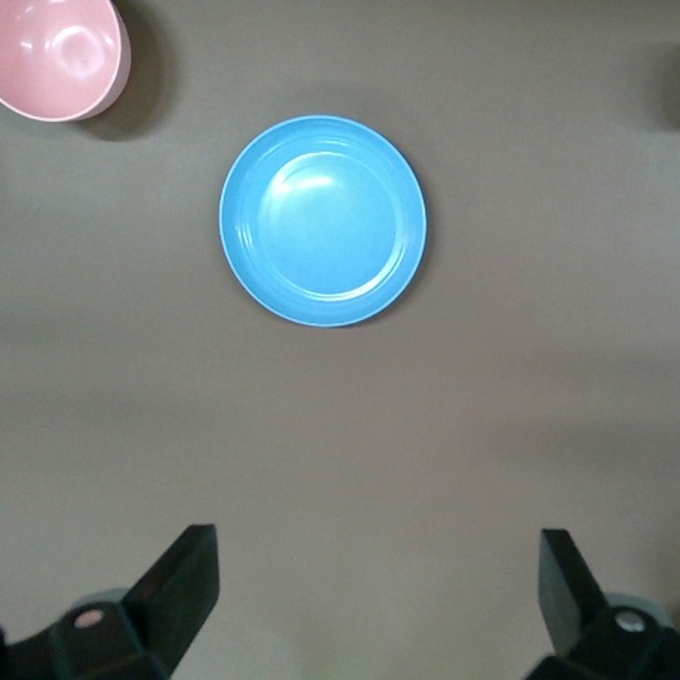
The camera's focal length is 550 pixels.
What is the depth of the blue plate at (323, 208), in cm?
52.1
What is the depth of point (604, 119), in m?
0.52
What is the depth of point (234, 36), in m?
0.51
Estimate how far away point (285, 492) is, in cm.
60.9
